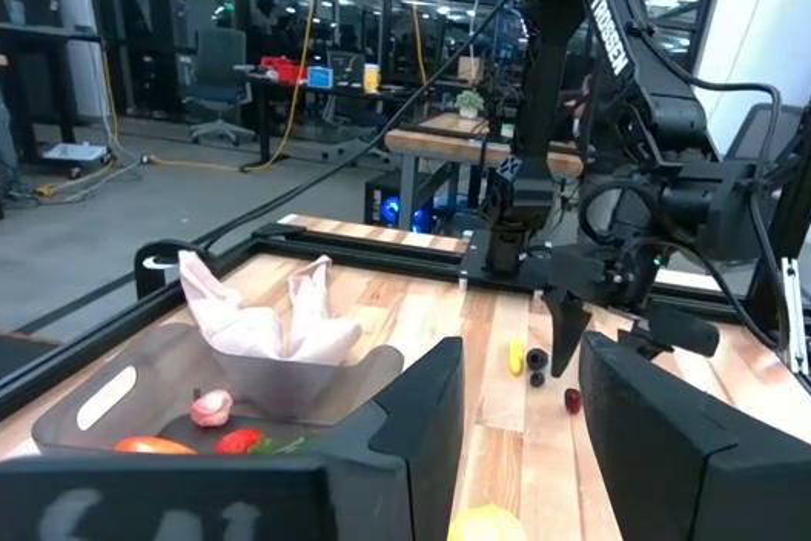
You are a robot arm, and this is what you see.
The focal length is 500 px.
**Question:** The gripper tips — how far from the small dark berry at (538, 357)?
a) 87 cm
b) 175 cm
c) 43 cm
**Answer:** c

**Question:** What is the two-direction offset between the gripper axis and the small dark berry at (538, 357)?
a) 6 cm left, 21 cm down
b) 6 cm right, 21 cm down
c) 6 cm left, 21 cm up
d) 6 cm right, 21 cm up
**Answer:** b

